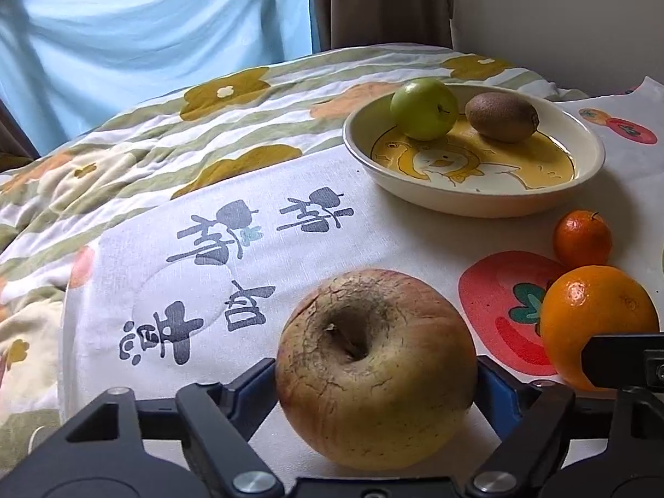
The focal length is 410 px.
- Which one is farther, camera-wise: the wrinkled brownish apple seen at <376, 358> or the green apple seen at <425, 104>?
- the green apple
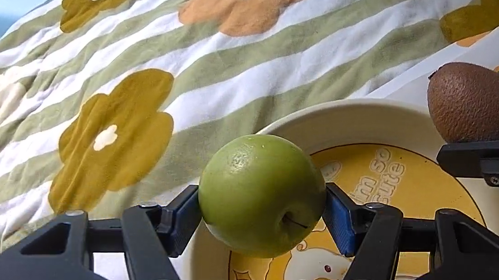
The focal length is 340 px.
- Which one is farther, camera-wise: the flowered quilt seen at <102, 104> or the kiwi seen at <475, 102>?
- the flowered quilt
